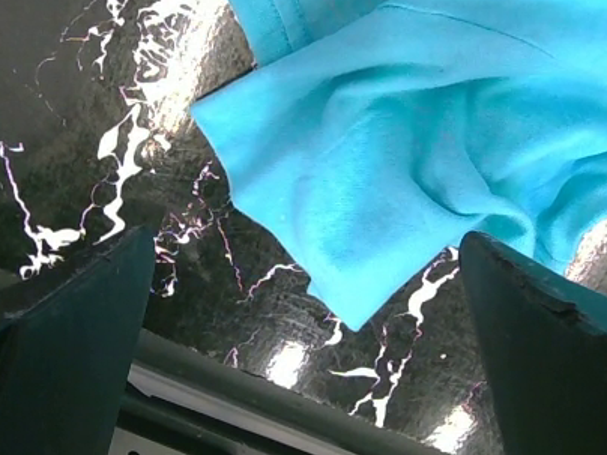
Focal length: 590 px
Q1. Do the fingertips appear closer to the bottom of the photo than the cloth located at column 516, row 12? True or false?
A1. True.

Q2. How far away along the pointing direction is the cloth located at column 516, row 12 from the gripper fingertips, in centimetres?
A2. The cloth located at column 516, row 12 is 7.6 cm ahead.

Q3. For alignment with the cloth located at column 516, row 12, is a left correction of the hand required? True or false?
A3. False

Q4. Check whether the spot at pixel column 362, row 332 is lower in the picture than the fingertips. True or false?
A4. True.

